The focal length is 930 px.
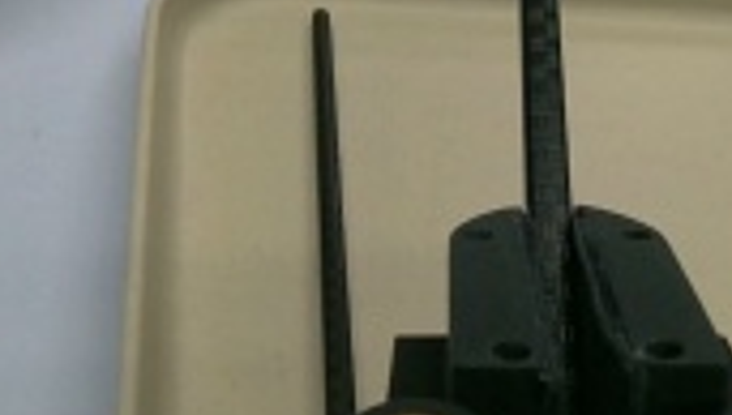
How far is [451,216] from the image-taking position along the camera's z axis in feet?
0.651

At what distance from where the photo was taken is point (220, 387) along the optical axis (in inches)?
6.34

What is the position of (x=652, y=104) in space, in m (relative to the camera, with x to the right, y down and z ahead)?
(0.075, -0.027, 0.237)

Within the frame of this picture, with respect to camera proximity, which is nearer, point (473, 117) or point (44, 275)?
point (44, 275)

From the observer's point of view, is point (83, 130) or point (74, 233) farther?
point (83, 130)

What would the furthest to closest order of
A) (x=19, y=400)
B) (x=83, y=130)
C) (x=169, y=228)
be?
1. (x=83, y=130)
2. (x=169, y=228)
3. (x=19, y=400)

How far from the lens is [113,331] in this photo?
0.169 m

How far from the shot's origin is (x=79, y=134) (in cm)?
20.5

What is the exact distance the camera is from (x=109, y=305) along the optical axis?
0.173 meters

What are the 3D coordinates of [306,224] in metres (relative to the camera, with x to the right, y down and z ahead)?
(-0.012, 0.004, 0.191)

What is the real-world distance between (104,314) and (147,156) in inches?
1.23

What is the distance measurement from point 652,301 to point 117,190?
0.456 feet

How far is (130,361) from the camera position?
0.147 m

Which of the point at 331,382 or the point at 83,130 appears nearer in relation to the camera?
the point at 331,382

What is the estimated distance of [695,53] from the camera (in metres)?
0.257

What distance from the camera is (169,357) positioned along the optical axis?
0.535 ft

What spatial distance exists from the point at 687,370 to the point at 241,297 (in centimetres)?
11.7

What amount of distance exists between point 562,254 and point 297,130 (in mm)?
125

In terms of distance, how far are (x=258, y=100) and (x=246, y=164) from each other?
2.2cm

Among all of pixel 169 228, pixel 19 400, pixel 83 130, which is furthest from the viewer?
pixel 83 130

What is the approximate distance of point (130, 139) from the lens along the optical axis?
20.6 centimetres

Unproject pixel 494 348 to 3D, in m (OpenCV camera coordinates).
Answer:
(0.011, 0.012, 0.075)

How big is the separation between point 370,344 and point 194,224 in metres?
0.044
